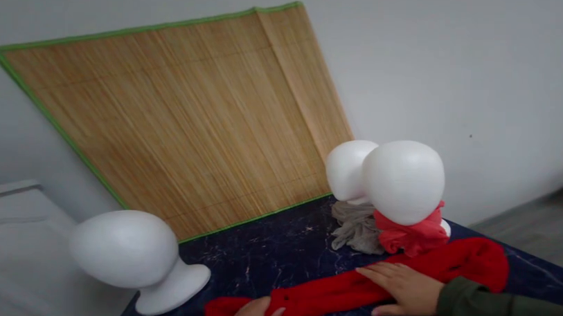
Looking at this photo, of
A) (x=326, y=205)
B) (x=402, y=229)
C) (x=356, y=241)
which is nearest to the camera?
(x=402, y=229)

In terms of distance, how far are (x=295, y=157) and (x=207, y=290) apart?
1.933ft

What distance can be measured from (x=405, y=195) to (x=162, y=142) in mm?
740

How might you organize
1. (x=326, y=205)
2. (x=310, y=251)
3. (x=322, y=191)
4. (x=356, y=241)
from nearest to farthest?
(x=356, y=241), (x=310, y=251), (x=326, y=205), (x=322, y=191)

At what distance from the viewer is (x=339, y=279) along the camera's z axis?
0.35 metres

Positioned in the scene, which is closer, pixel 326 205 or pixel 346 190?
pixel 346 190

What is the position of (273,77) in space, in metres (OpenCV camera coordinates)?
(-0.017, -0.338, 0.807)

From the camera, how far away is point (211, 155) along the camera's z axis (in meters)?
0.79

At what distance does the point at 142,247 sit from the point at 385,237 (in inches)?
18.50

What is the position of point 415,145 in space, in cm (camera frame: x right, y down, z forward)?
(23.8, -3.3, 36.7)

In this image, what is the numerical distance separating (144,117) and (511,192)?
7.960 ft

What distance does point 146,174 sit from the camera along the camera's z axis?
2.561ft

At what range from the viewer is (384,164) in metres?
0.38

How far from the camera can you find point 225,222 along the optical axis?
82.7 centimetres

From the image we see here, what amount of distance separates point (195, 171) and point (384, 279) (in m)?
0.70

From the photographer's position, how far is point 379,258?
0.39m

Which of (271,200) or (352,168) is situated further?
(271,200)

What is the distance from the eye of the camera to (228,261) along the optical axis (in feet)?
1.89

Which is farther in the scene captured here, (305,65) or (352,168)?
(305,65)

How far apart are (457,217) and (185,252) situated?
2.05m

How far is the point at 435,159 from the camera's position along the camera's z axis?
1.194 feet

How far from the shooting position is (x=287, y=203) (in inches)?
32.94

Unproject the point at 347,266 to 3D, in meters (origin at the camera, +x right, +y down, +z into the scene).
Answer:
(0.138, 0.301, 0.401)
